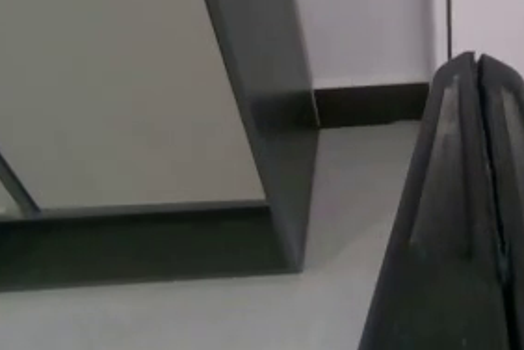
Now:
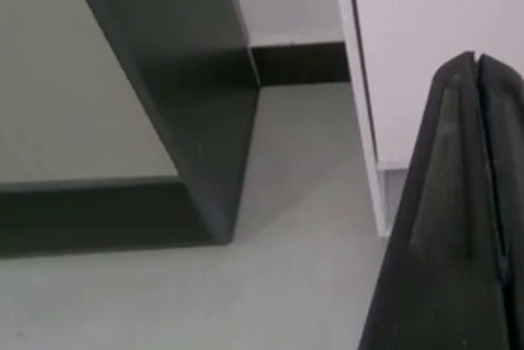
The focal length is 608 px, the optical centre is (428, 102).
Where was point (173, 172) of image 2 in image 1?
[261, 195]
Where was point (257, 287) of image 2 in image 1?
[330, 313]
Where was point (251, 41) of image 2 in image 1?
[314, 84]
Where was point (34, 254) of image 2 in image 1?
[114, 282]
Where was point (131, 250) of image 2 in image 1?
[206, 278]
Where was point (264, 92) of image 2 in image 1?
[323, 134]
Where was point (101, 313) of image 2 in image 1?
[180, 338]
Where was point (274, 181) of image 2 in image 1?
[339, 215]
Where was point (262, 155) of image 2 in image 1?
[327, 191]
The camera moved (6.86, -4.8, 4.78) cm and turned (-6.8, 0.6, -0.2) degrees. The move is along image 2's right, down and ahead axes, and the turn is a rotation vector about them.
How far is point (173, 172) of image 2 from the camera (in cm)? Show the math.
In image 1: (261, 195)
Lens distortion: small
Corrected for the turn = (261, 195) rotated by (6.8, -0.6, 0.2) degrees = (256, 122)
Disparity in x = 256 - 173 = 83 px
Pixels from centre = 256 - 428 = -172 px
Depth = (focal length * move right - pixels from centre * move ahead) / disparity = (608 * 6.86 - (-172) * 4.78) / 83 = (4170.88 - (-822.16)) / 83 = 4993.04 / 83 = 60.2 cm
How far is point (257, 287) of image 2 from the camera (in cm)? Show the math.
In image 1: (330, 313)
Lens distortion: small
Corrected for the turn = (330, 313) rotated by (6.8, -0.6, 0.2) degrees = (326, 235)
Disparity in x = 326 - 257 = 69 px
Pixels from centre = 326 - 428 = -102 px
Depth = (focal length * move right - pixels from centre * move ahead) / disparity = (608 * 6.86 - (-102) * 4.78) / 69 = (4170.88 - (-487.56)) / 69 = 4658.44 / 69 = 67.5 cm
